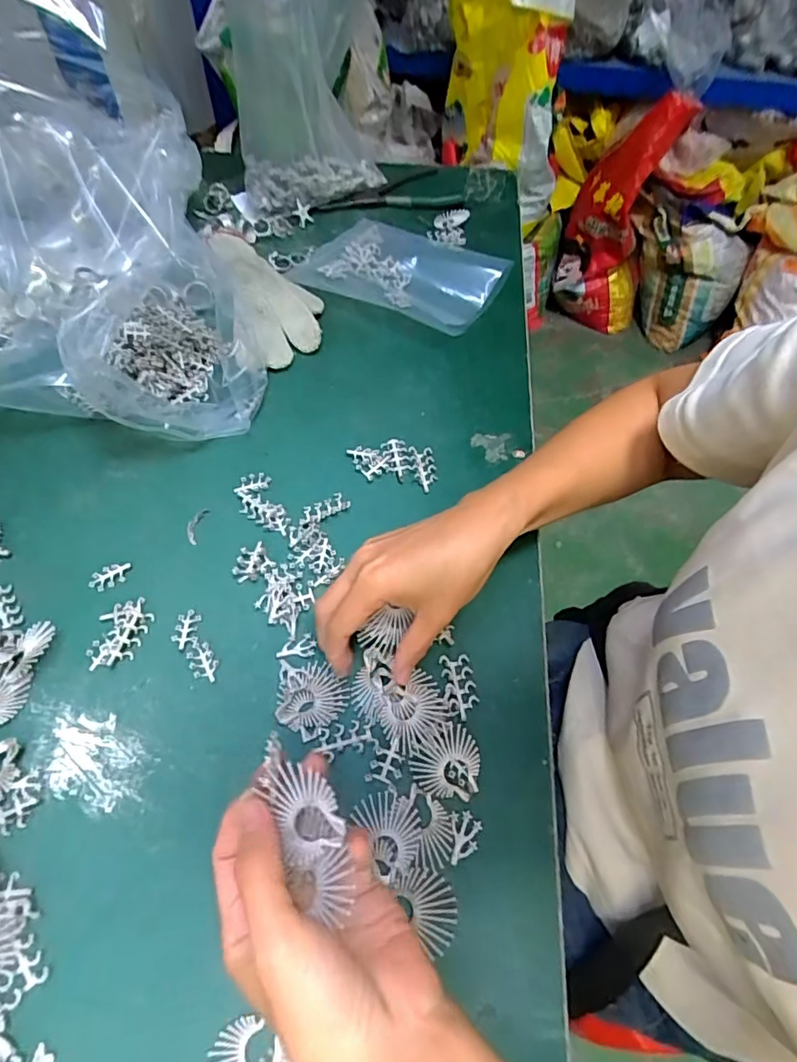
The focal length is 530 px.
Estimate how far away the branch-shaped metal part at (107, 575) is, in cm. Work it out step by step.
Edge pixels: (88, 585), (131, 568)
Real size ≈ 3.3 cm
Size in pixels = √((131 - 88)² + (585 - 568)²) = 46 px
Depth = focal length × real size / size in pixels = 530 × 3.3 / 46 = 38.0 cm
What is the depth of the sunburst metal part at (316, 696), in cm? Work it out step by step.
Edge pixels: (309, 661), (308, 741)
Real size ≈ 5.1 cm
Size in pixels = √((309 - 308)² + (741 - 661)²) = 80 px
Depth = focal length × real size / size in pixels = 530 × 5.1 / 80 = 33.8 cm
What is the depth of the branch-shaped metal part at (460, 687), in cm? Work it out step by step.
Edge pixels: (456, 658), (465, 721)
Real size ≈ 4.1 cm
Size in pixels = √((465 - 456)² + (721 - 658)²) = 64 px
Depth = focal length × real size / size in pixels = 530 × 4.1 / 64 = 34.0 cm
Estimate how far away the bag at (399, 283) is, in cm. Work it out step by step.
Edge pixels: (315, 250), (491, 302)
Real size ≈ 19.7 cm
Size in pixels = √((491 - 315)² + (302 - 250)²) = 184 px
Depth = focal length × real size / size in pixels = 530 × 19.7 / 184 = 56.7 cm
